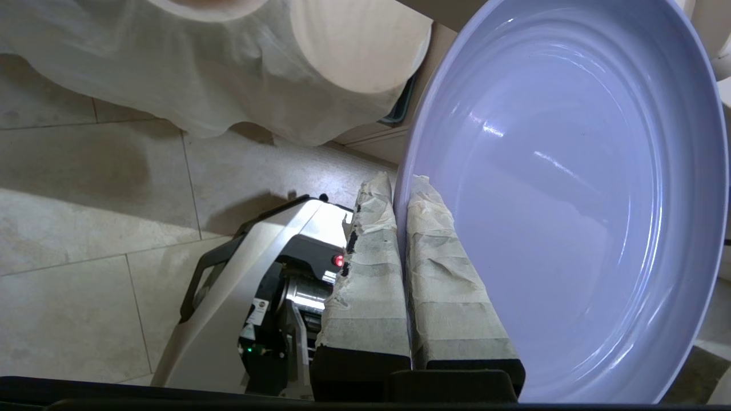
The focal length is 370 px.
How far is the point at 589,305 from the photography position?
187 millimetres

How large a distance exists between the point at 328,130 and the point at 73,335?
2.641ft

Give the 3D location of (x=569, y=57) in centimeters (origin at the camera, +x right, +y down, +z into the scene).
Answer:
(9.4, -7.1, 16.7)

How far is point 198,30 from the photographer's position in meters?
0.517

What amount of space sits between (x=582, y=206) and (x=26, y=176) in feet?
3.586

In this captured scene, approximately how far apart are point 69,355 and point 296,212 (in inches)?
26.54

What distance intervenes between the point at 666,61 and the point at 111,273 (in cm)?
110.2

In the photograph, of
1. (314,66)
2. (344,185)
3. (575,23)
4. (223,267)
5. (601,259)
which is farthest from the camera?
(344,185)

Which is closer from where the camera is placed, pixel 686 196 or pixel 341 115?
pixel 686 196

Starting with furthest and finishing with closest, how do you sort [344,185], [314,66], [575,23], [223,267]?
[344,185], [223,267], [314,66], [575,23]

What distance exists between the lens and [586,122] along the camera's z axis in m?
0.176

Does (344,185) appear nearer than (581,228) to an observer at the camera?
No

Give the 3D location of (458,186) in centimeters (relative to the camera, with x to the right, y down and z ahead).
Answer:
(4.0, -1.1, 15.9)

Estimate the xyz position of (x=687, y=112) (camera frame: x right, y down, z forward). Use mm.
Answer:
(158, -48, 178)

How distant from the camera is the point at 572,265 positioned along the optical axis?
0.183 meters

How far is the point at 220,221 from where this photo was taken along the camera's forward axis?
1005 millimetres

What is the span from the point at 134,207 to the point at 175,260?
0.553ft

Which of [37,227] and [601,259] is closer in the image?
[601,259]

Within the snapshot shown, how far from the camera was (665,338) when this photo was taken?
0.185 meters

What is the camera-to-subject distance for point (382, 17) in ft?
2.001

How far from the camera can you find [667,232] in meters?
0.192

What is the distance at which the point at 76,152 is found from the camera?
86.1cm

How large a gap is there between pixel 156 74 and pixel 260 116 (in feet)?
0.636
